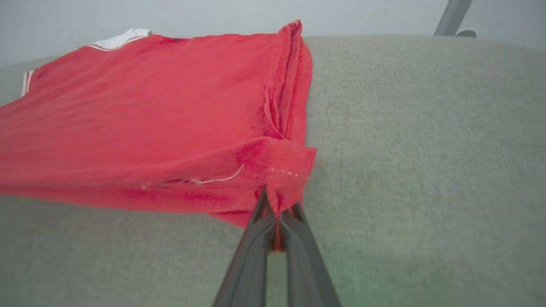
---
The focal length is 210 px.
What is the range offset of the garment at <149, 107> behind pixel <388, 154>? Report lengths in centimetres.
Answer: 5.1 centimeters
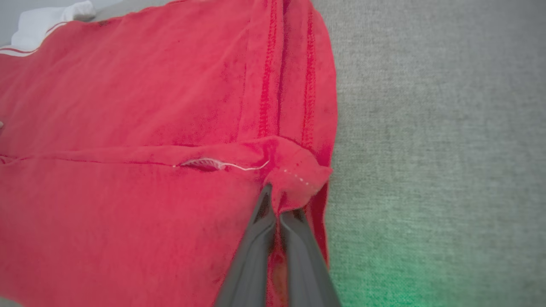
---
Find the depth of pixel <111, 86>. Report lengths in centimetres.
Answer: 16.4 centimeters
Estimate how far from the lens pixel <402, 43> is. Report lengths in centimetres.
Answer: 12.3 centimeters
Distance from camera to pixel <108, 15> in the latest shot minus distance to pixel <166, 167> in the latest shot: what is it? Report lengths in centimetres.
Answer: 11.6 centimeters
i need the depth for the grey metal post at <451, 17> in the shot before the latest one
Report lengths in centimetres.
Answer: 37.3 centimeters
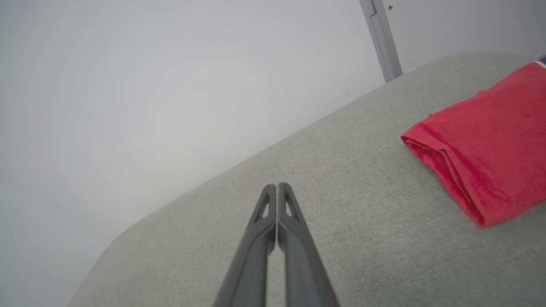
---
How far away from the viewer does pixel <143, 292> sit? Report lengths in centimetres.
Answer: 33.0 centimeters
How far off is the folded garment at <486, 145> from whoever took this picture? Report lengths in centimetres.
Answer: 17.9 centimeters
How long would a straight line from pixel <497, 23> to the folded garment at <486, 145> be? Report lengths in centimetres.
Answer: 60.0 centimeters
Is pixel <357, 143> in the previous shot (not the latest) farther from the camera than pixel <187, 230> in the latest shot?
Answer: No
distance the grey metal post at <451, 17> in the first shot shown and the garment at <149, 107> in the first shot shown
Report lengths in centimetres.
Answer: 52.7 centimeters
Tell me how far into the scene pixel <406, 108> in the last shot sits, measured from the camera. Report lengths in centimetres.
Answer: 31.1 centimeters
